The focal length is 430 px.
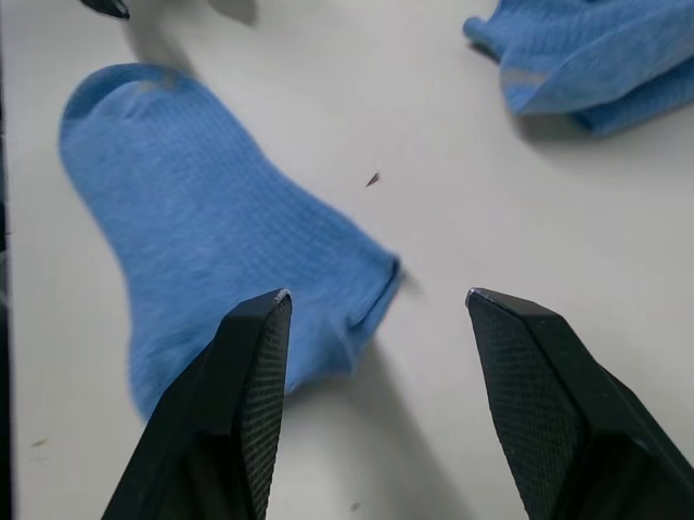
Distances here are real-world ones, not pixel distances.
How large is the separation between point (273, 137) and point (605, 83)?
0.128 meters

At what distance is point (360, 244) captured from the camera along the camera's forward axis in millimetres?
149

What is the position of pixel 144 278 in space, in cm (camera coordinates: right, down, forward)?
(-8.0, 0.8, 16.6)

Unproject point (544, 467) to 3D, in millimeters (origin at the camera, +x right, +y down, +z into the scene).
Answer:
(32, 33, 67)

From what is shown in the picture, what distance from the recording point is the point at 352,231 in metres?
0.153

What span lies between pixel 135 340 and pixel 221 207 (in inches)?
2.37

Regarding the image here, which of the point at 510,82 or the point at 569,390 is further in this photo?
the point at 510,82

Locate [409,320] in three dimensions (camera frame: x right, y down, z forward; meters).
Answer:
(0.020, 0.020, 0.138)

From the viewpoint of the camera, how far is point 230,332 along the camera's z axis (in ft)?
0.243

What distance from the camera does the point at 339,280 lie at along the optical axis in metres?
0.145

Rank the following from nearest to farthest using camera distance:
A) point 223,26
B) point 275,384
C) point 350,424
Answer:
point 275,384 → point 350,424 → point 223,26

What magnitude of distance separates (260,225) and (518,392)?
0.376ft

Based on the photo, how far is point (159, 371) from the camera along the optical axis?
143 millimetres

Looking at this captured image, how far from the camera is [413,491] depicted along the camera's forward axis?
0.116 meters

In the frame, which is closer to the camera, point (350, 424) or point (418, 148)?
point (350, 424)

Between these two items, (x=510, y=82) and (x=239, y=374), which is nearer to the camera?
(x=239, y=374)

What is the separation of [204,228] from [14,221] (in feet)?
0.368

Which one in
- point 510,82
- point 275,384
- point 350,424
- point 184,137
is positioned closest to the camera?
point 275,384

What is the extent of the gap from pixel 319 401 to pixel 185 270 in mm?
73

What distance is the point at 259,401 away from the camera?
0.069 meters

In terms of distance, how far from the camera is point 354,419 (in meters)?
0.127

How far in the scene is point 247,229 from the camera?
0.538 feet

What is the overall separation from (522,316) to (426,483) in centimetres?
6.5
